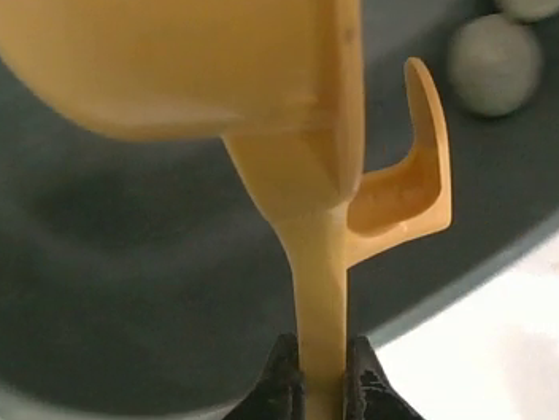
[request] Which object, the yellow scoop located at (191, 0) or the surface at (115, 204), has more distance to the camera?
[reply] the surface at (115, 204)
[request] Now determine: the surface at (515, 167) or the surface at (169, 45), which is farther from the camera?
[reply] the surface at (515, 167)
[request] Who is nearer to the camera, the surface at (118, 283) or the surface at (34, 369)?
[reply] the surface at (34, 369)
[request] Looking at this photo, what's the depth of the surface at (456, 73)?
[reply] about 20.1 centimetres
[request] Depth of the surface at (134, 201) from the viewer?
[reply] about 18.4 centimetres
